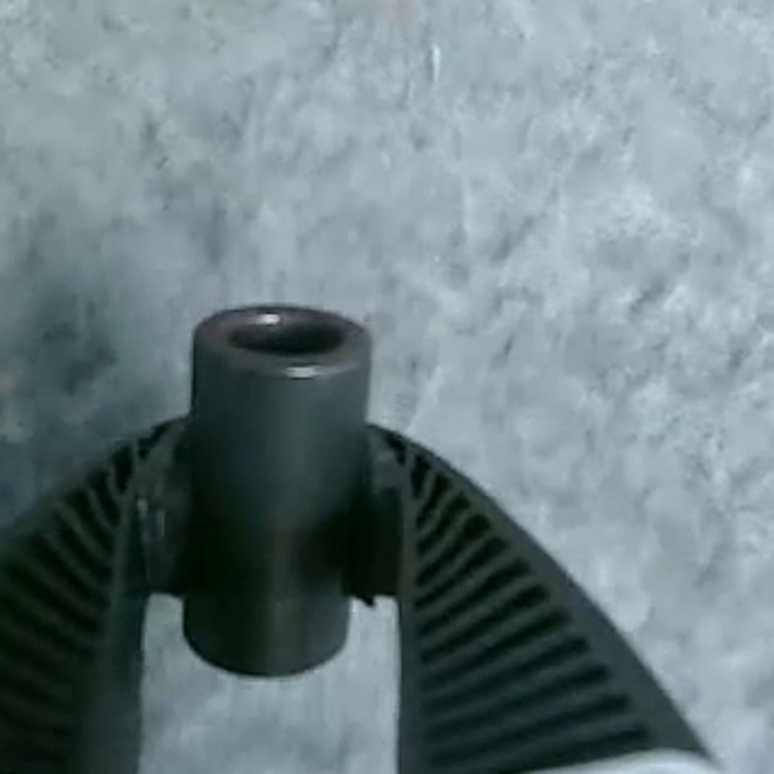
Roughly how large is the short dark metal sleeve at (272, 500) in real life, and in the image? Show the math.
Physical size ≈ 3.9 cm
Edges: (253, 673), (294, 308)
Apparent size = √((294 - 253)² + (673 - 308)²) = 367 px
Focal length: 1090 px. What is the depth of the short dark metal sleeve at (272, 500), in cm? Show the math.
Distance from the camera = focal length · physical size / apparent size = 1090 · 3.9 / 367 = 11.6 cm
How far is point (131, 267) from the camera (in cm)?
18.9
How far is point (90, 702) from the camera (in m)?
0.08
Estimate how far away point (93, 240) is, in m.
0.19
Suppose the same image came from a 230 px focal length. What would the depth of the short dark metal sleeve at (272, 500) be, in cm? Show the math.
Distance from the camera = focal length · physical size / apparent size = 230 · 3.9 / 367 = 2.4 cm
